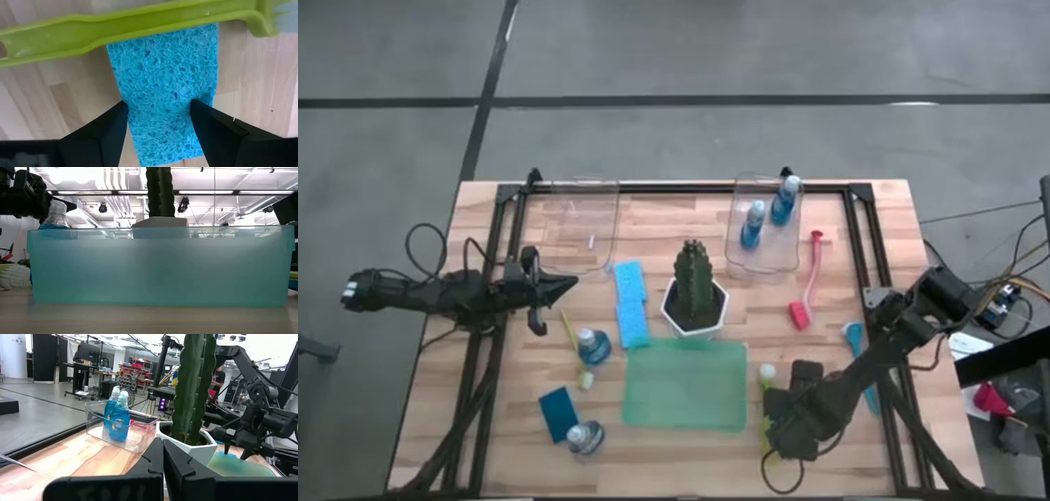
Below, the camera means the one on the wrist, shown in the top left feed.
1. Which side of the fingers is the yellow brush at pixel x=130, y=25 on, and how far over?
20 mm to the left
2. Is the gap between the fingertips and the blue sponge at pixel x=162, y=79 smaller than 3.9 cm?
Yes
